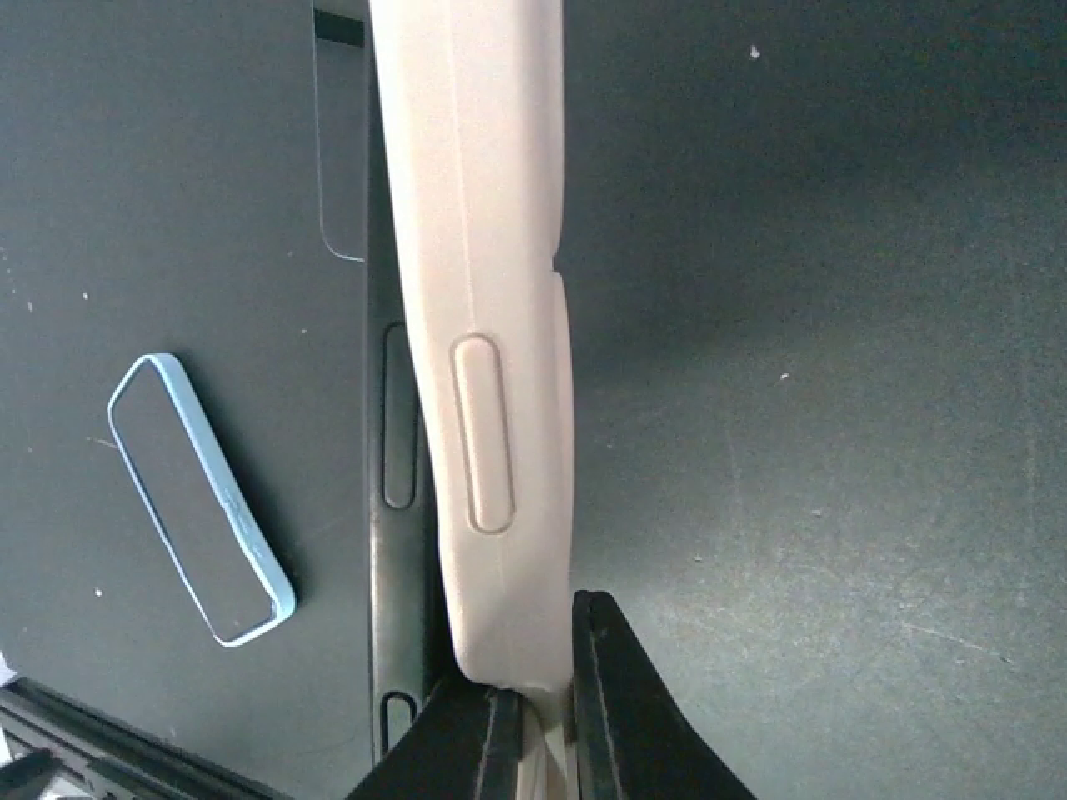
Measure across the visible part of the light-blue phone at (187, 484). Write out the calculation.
Real span ≈ 15.4 cm
Edge pixels: (130, 368), (261, 634)
Span in the image = √((261 − 130)² + (634 − 368)²) = 297 px
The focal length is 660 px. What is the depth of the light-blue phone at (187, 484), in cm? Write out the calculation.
Depth = focal length × real span ÷ span in the image = 660 × 15.4 ÷ 297 = 34.2 cm
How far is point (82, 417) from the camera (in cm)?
40.6
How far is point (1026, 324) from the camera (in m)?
0.146
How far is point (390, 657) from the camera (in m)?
0.072
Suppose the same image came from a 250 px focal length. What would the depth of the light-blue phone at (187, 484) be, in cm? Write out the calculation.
Depth = focal length × real span ÷ span in the image = 250 × 15.4 ÷ 297 = 13.0 cm
